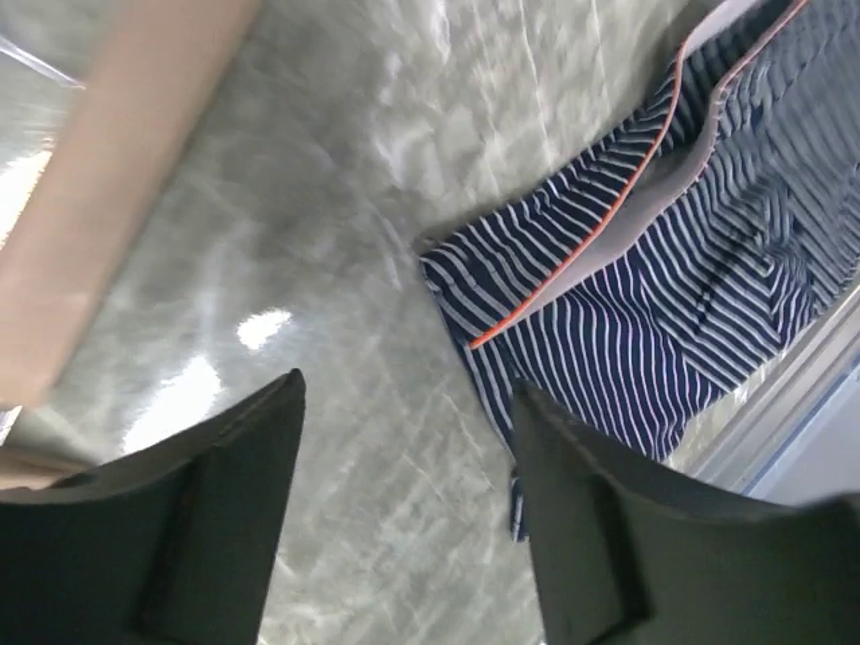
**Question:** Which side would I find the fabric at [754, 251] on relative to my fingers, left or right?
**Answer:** Right.

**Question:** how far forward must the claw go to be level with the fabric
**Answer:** 12 centimeters.

